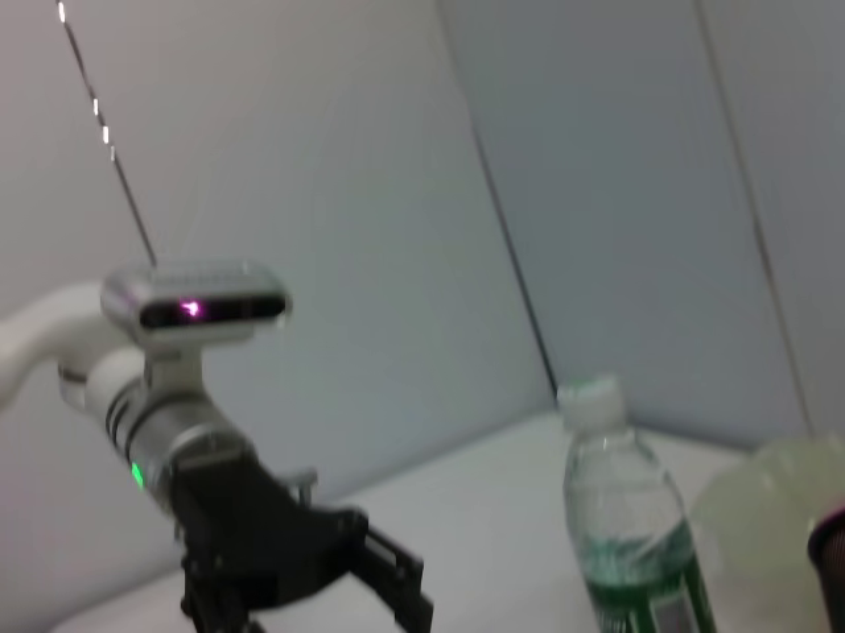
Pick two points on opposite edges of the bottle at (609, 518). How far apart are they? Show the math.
Physical size ≈ 5.8 cm
Opposite edges: (568, 530), (680, 498)
Apparent size = √((680 - 568)² + (530 - 498)²) = 116 px
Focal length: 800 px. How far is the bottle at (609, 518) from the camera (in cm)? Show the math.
Depth = focal length · physical size / apparent size = 800 · 5.8 / 116 = 40.0 cm
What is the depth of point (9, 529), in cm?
77.6
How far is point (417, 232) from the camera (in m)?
0.93
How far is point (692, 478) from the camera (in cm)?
68.8
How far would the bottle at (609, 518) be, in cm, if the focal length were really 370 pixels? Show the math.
Depth = focal length · physical size / apparent size = 370 · 5.8 / 116 = 18.5 cm
